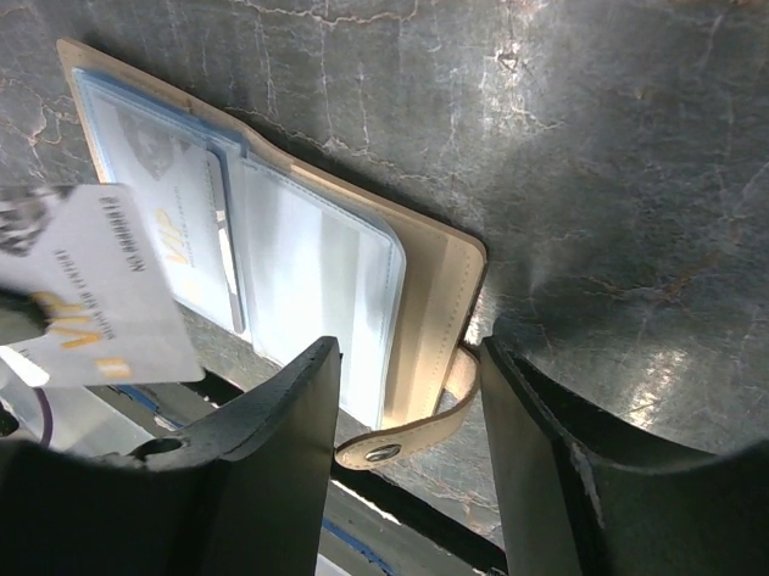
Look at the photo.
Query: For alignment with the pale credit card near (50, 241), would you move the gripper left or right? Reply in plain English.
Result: Easy: left.
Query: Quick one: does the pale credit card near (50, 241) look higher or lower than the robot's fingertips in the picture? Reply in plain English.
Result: In the picture, the pale credit card near (50, 241) appears higher than the robot's fingertips.
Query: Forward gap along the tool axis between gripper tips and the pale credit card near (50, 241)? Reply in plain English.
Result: 5 millimetres or so.
